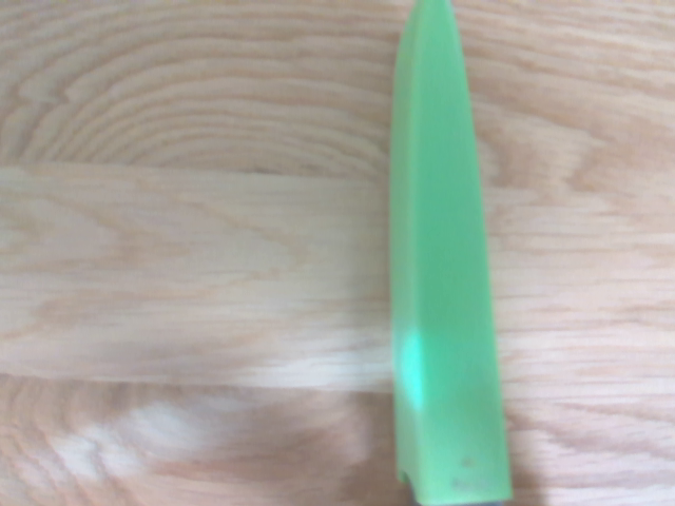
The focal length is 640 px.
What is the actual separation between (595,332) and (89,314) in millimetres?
129

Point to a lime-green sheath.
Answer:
(444, 275)

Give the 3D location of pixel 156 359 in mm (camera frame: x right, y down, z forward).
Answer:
(-46, 28, 162)

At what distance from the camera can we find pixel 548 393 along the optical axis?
0.540ft

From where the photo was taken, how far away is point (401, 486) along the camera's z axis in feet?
0.53

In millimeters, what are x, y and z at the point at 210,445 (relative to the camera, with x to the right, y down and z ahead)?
(-32, 49, 160)

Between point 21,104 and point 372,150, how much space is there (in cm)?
9.1

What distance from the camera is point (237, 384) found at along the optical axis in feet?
0.53

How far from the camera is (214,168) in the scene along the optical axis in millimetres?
166

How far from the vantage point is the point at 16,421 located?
0.522ft

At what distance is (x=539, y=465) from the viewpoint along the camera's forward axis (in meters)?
0.16

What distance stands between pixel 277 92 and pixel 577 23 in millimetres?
82

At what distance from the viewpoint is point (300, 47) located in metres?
0.17

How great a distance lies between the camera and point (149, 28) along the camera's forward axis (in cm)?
16.8

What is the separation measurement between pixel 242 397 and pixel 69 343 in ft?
0.15
